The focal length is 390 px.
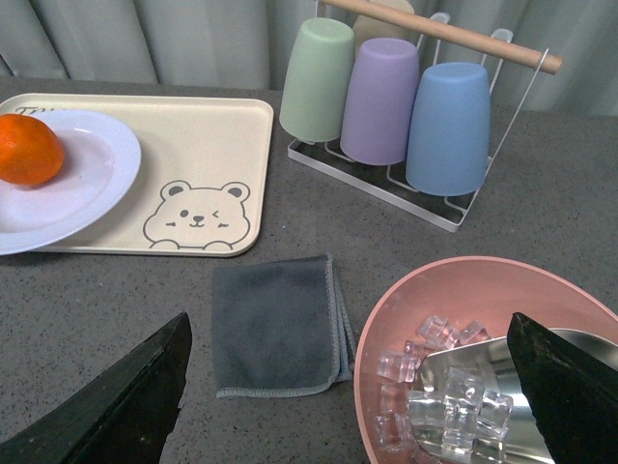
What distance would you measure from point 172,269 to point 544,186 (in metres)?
0.452

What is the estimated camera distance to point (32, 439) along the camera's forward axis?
61mm

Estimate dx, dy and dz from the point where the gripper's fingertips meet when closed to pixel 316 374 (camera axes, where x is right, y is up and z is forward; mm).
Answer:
(-2, -91, 217)

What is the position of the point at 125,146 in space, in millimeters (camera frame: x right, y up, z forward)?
(-220, 108, 456)

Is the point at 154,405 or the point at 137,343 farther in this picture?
the point at 137,343

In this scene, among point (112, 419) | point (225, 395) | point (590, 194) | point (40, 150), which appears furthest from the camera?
point (590, 194)

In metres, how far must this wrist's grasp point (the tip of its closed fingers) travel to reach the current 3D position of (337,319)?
0.253

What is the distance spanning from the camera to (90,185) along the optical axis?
1.497 ft

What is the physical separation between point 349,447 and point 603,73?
2.067 feet

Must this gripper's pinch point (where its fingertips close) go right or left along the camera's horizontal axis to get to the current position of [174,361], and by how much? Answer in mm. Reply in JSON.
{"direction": "left", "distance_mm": 39}

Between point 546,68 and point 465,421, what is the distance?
0.948 ft

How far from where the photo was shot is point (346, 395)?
0.316 meters

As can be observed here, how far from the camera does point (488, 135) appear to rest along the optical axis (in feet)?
1.154

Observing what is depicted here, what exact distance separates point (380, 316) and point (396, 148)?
0.191 metres

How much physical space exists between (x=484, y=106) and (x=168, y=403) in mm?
341

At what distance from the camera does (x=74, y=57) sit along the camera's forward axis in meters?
0.577

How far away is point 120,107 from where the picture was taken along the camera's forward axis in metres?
0.553

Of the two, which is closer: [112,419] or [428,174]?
[112,419]

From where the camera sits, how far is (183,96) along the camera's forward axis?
57.8cm

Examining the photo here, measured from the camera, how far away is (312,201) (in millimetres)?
449

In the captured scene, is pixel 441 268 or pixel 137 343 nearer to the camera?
pixel 441 268

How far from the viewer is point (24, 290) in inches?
14.53

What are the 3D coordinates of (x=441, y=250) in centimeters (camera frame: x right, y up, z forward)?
(14.1, -1.5, 40.9)

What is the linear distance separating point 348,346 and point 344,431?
69mm

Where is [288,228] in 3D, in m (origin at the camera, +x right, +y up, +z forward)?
(-0.024, 0.009, 0.424)

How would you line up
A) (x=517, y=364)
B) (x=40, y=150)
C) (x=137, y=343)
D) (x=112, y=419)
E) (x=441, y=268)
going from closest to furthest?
(x=112, y=419) < (x=517, y=364) < (x=441, y=268) < (x=137, y=343) < (x=40, y=150)

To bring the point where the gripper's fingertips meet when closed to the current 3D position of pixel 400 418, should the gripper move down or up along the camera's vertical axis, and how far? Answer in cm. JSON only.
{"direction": "down", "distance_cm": 10.6}
